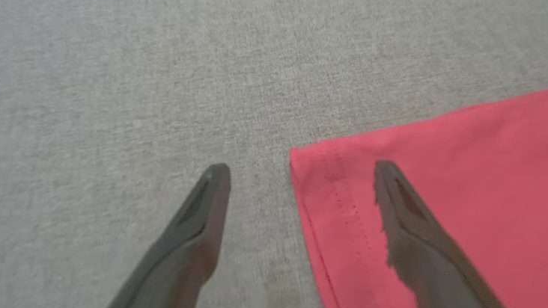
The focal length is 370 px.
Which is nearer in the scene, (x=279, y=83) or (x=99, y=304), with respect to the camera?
(x=99, y=304)

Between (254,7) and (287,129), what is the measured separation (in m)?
0.077

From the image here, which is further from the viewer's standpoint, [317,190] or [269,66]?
[269,66]

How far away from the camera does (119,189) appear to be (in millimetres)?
148

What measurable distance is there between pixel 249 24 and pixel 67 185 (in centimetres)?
11.1

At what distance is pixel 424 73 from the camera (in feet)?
0.543

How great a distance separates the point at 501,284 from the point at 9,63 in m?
0.234

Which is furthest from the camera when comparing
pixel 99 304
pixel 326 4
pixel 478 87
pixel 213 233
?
pixel 326 4

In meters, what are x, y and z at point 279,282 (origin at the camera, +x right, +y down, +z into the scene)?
(0.002, 0.046, 0.130)

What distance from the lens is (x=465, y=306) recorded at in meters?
0.063

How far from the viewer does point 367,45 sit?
174 millimetres

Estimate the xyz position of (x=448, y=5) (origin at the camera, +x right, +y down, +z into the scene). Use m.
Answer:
(0.093, -0.080, 0.186)

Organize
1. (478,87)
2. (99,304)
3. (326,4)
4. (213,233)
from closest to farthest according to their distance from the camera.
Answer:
1. (213,233)
2. (99,304)
3. (478,87)
4. (326,4)

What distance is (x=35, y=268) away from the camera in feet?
0.449

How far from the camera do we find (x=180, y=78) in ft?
0.559

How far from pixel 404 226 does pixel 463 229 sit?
67mm

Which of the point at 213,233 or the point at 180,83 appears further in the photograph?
the point at 180,83

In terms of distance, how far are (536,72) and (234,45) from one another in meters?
0.146

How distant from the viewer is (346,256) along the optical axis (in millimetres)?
132

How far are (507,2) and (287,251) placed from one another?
0.585 feet

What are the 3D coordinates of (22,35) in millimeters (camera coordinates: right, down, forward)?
(-129, -61, 190)

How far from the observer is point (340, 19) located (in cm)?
18.4

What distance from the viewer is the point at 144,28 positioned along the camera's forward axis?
187 mm
